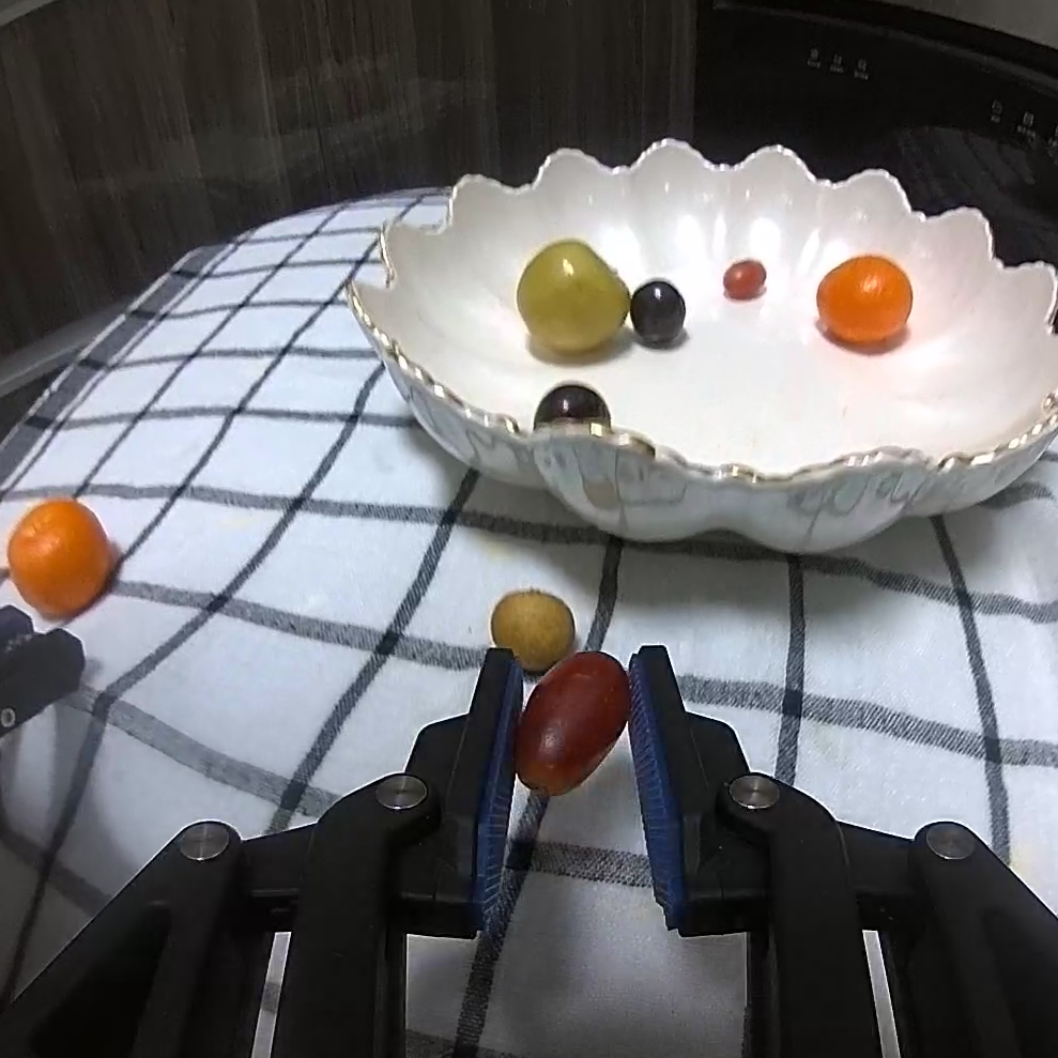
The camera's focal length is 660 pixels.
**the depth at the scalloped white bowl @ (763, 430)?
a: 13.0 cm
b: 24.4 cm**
b: 24.4 cm

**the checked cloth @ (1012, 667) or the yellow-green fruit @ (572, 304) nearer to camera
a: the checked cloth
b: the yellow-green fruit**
a: the checked cloth

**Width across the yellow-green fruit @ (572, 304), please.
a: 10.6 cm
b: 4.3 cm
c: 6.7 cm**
b: 4.3 cm

